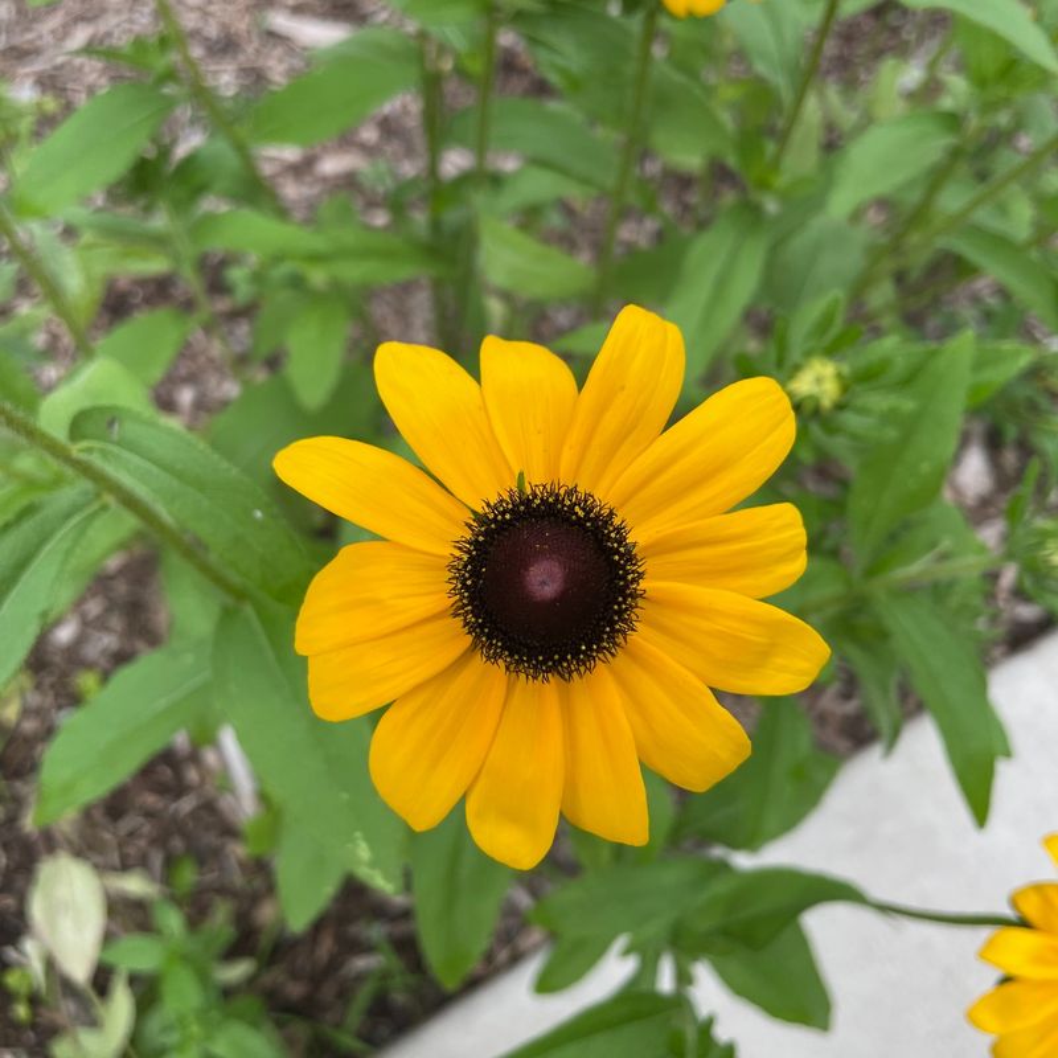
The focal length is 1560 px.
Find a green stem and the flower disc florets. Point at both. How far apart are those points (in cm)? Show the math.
Green stem: at (433, 173), depth ≈ 26.6 cm
Flower disc florets: at (546, 582), depth ≈ 18.1 cm
Gap in the image plane ≈ 6.9 cm
Depth gap = 26.6 − 18.1 = 8.5 cm
Straight-line distance = √(gap in the image plane² + depth gap²) = √(6.9² + 8.5²) = 10.9 cm
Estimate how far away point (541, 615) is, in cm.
17.9
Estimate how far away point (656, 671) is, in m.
0.18
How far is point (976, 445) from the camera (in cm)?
34.5
